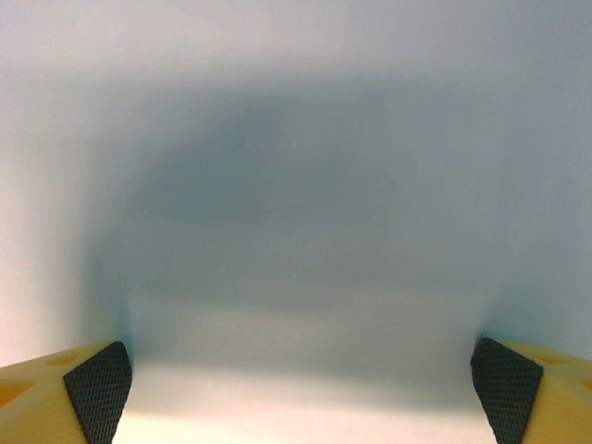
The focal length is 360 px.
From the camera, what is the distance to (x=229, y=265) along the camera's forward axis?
0.092 m

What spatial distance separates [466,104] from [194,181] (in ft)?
0.222

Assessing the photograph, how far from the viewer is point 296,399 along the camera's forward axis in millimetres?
97

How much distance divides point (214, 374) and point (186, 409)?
1.3 centimetres

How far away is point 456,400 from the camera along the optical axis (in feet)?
0.315

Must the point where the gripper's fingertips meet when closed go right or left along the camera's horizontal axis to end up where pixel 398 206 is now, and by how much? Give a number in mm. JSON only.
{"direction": "right", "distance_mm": 23}

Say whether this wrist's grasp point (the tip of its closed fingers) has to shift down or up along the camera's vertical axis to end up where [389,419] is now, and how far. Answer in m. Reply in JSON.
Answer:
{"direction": "down", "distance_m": 0.018}

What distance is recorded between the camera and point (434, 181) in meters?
0.087

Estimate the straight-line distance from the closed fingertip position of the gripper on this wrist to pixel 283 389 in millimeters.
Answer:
11

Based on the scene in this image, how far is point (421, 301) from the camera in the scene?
92mm

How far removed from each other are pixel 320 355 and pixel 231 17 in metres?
0.086

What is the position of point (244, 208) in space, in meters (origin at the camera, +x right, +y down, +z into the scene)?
(-0.013, -0.004, 0.090)

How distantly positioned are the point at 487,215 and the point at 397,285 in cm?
2.8

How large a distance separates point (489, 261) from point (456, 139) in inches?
1.24

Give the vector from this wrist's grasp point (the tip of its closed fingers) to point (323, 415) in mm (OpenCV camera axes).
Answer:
(6, 17, 5)

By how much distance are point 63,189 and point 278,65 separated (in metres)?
0.062

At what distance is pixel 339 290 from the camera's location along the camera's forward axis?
9.2 cm

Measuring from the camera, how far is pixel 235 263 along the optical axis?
9.2cm

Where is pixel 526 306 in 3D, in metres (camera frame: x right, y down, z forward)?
(0.059, 0.021, 0.092)

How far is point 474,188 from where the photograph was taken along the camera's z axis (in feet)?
0.287

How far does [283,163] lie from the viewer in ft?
0.288

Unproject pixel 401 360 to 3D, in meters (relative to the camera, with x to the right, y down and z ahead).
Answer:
(0.027, 0.035, 0.095)
